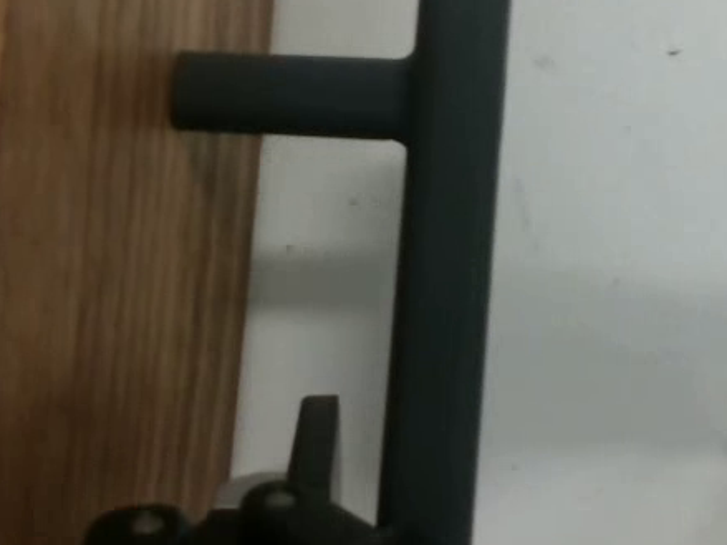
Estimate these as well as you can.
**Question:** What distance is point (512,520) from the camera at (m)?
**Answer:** 0.214 metres

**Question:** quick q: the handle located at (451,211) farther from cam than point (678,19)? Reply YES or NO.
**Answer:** NO

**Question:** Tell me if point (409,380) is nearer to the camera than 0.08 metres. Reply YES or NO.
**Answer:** NO

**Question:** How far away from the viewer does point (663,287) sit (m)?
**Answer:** 0.214 metres

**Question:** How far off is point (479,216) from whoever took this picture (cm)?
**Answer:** 14.4 centimetres

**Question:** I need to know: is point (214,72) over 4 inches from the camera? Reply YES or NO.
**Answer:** YES

